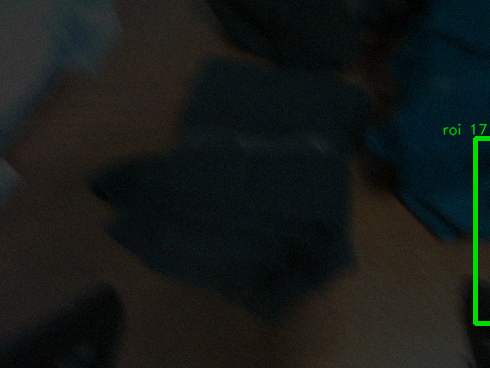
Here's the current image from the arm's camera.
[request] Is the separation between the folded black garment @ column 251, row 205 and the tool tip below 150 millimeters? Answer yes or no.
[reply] yes
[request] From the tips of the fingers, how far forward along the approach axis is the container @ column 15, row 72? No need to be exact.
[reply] around 160 millimeters
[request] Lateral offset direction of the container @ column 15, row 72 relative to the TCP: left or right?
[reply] left
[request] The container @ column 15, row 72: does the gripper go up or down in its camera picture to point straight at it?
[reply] up
